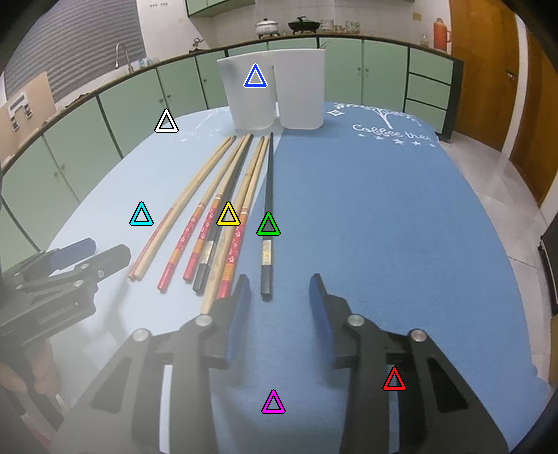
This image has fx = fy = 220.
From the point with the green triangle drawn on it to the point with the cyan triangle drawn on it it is 145 millimeters.
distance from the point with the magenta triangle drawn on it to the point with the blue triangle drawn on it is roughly 334 millimeters
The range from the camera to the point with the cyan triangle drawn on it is 195 millimeters.
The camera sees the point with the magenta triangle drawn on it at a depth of 83 millimeters.
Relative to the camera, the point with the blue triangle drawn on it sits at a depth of 235 millimeters.
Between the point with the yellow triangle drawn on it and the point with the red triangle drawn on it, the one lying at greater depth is the point with the yellow triangle drawn on it.
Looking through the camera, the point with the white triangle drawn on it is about 1299 millimeters away.
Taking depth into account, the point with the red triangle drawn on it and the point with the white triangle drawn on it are 1770 millimeters apart.
